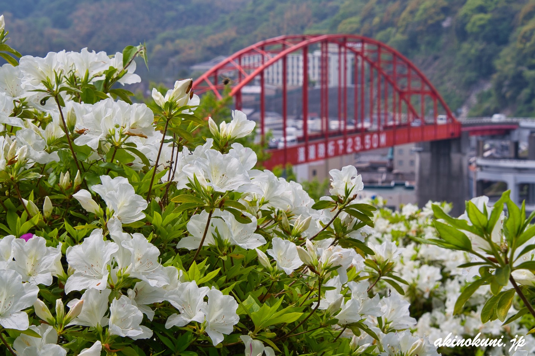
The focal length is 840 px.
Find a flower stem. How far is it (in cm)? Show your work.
Location: (157, 161)
Edge pixels: (147, 201), (168, 118)
Size in pixels = sqrt((168 - 147)**2 + (201 - 118)**2) = 86 px
Physical size ~ 12.4 cm
Distance from the camera = focal length * physical size / size in pixels = 840 * 12.4 / 86 = 121.1 cm
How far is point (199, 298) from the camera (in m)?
1.08
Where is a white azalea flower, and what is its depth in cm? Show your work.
Location: (219, 171)
Edge pixels: (184, 166), (249, 179)
Size in pixels = sqrt((249 - 184)**2 + (179 - 166)**2) = 66 px
Physical size ~ 9.0 cm
Distance from the camera = focal length * physical size / size in pixels = 840 * 9.0 / 66 = 114.5 cm
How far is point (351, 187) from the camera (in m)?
1.23
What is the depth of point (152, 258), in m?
1.07
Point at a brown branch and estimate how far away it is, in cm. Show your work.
Location: (202, 236)
Edge pixels: (190, 267), (213, 209)
Size in pixels = sqrt((213 - 190)**2 + (267 - 209)**2) = 62 px
Physical size ~ 8.3 cm
Distance from the camera = focal length * physical size / size in pixels = 840 * 8.3 / 62 = 112.5 cm
